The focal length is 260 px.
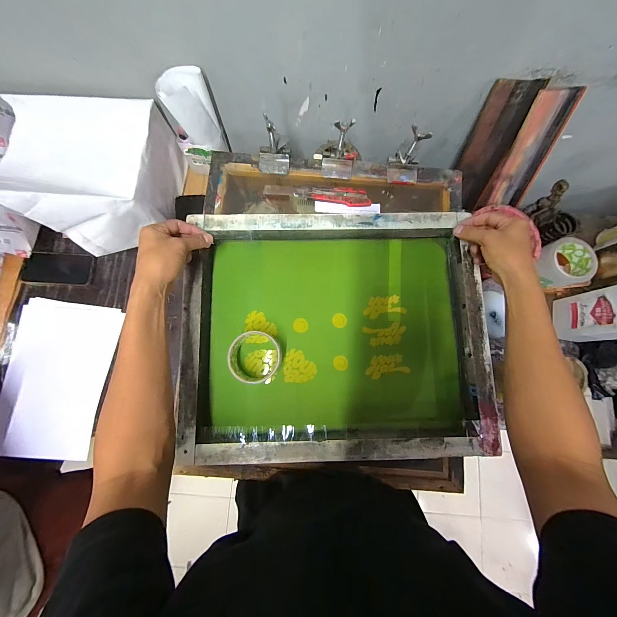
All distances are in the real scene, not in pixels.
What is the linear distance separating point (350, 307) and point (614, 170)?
2.636 ft

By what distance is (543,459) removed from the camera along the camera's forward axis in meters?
0.30

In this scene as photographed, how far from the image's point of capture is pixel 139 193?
52.5 cm

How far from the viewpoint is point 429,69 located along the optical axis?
0.46 meters

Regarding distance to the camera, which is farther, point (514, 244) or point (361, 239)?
point (361, 239)

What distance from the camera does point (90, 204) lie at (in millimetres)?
471

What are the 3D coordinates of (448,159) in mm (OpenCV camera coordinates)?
(340, -360, 635)

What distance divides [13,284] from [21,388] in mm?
257

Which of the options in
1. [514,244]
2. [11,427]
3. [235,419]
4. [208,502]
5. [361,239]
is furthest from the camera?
[208,502]

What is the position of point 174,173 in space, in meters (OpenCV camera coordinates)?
(-0.327, -0.328, 0.638)

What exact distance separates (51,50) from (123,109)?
0.25m

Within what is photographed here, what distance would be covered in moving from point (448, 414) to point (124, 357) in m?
0.49

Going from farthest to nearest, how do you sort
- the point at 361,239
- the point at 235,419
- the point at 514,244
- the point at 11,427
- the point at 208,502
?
1. the point at 208,502
2. the point at 11,427
3. the point at 361,239
4. the point at 235,419
5. the point at 514,244

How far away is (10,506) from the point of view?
1.707 ft

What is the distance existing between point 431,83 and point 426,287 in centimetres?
37.1

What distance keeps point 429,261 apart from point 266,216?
31.4 cm

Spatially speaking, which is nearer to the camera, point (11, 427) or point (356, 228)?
point (356, 228)

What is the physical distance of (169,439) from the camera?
0.33 m

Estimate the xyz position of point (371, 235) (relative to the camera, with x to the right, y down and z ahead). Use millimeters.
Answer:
(115, -133, 475)

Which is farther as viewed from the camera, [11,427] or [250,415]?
[11,427]

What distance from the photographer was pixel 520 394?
1.110 ft

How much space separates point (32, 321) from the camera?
0.63 meters

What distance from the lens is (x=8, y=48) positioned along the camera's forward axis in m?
0.61
